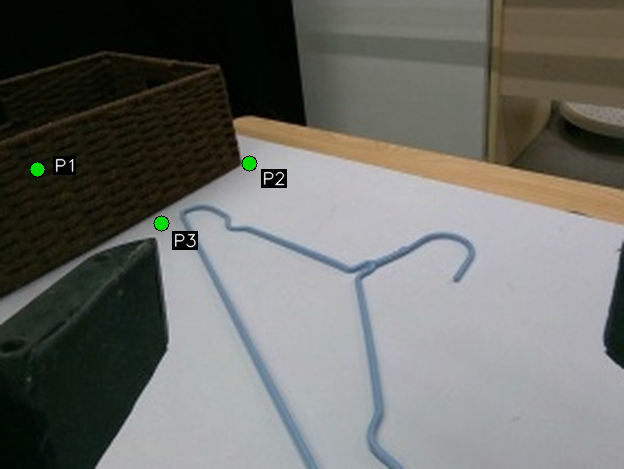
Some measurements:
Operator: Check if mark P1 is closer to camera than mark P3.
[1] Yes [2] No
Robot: 1
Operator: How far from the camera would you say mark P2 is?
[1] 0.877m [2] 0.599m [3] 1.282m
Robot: 2
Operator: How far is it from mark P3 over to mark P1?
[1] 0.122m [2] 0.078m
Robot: 1
